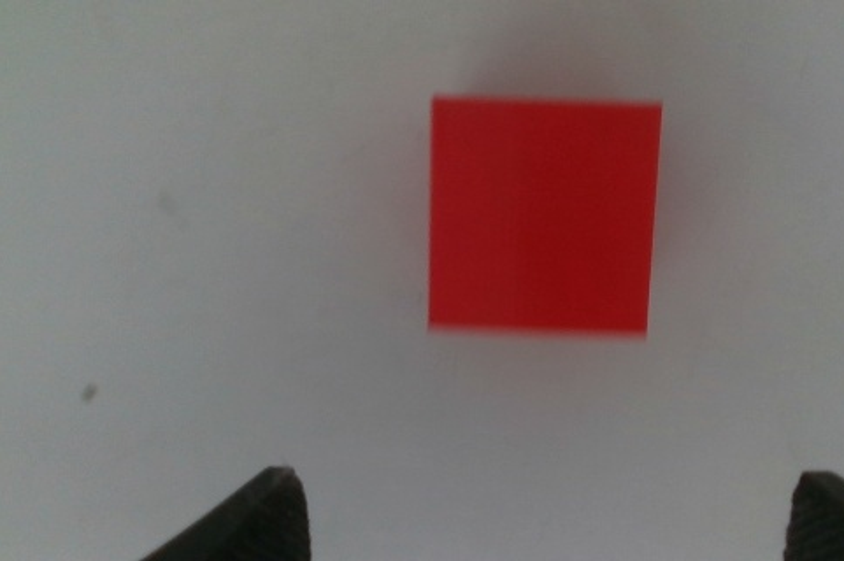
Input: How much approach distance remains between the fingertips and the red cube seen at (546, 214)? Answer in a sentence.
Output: Depth-wise, along the approach, the red cube seen at (546, 214) lies in front of the fingers by 69 mm.
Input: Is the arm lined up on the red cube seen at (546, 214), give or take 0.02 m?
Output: No.
